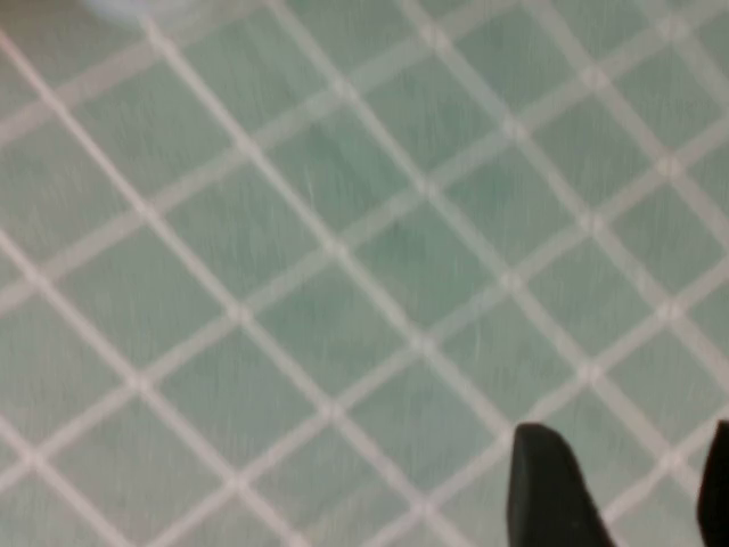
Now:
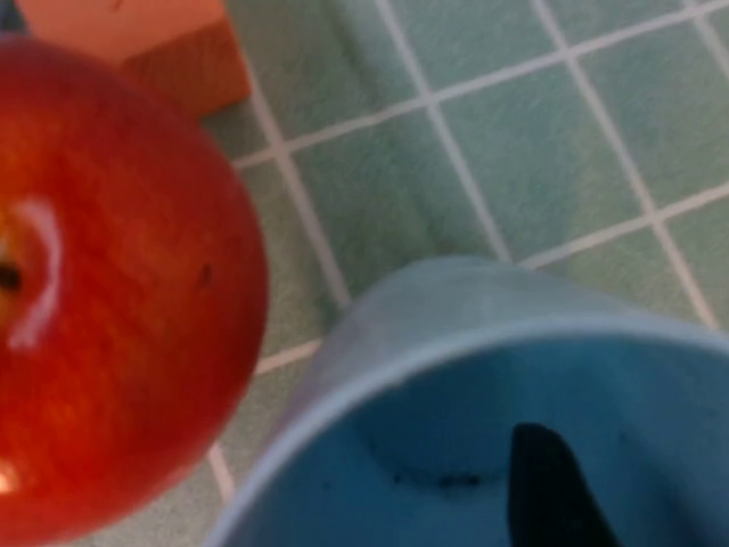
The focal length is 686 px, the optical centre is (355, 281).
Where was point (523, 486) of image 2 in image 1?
on the gripper
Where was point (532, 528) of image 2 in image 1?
on the gripper
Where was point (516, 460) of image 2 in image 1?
on the gripper
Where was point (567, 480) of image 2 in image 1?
on the gripper
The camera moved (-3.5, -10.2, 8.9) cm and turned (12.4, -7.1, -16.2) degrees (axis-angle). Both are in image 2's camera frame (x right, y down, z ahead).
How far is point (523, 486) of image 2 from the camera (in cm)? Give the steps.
In image 1: it moves with the camera, so can't triangulate
Depth ≈ 9.2 cm
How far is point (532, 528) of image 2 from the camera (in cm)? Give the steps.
In image 1: it moves with the camera, so can't triangulate
Depth ≈ 8.3 cm
